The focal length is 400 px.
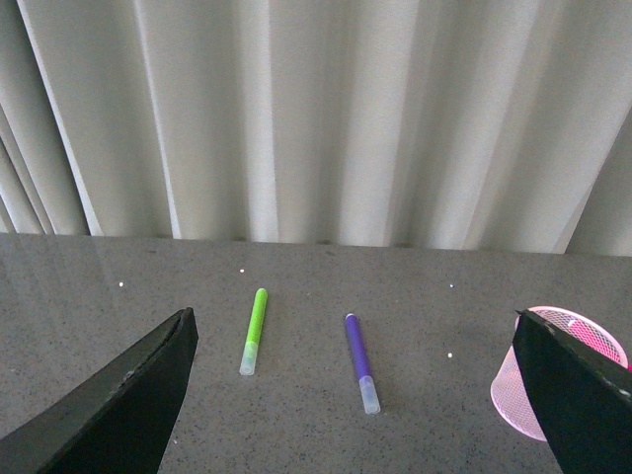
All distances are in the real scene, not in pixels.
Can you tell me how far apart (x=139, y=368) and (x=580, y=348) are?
90 millimetres

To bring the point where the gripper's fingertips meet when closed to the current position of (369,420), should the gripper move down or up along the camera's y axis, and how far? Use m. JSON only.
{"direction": "down", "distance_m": 0.156}

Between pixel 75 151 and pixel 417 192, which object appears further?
pixel 417 192

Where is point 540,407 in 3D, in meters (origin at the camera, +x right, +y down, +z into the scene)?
(0.051, 0.038, 0.089)

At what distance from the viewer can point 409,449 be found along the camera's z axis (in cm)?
36.6

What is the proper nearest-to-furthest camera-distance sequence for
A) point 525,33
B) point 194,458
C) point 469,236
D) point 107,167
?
point 194,458 → point 525,33 → point 107,167 → point 469,236

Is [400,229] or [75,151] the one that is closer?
[75,151]

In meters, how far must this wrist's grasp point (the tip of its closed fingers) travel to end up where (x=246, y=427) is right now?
0.326

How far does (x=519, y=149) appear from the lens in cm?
59.3

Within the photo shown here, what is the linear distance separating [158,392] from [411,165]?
1.896ft

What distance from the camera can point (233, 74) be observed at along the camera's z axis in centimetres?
53.9

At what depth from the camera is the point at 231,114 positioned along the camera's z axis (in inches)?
22.58

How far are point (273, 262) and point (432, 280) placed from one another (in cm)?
24.3

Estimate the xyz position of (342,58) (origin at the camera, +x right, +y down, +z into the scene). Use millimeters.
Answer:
(35, -244, 522)

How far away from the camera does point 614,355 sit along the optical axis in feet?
1.090

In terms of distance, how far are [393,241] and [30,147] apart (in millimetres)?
575

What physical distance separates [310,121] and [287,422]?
0.389 m

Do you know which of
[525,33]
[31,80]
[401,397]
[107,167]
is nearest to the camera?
[401,397]

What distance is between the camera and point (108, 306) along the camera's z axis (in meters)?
0.512

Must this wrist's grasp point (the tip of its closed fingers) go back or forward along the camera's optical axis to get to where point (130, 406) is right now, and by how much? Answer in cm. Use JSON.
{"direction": "back", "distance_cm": 3.1}

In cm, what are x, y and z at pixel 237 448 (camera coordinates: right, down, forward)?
(-7.2, 18.9, 35.9)

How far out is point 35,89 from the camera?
20.71 inches

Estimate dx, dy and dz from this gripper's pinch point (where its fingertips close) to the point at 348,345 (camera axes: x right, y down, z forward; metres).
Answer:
(0.030, 0.102, 0.371)

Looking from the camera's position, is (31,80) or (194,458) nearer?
(194,458)

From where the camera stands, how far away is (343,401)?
1.334 ft

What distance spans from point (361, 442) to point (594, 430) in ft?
1.090

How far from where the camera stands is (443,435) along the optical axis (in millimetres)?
380
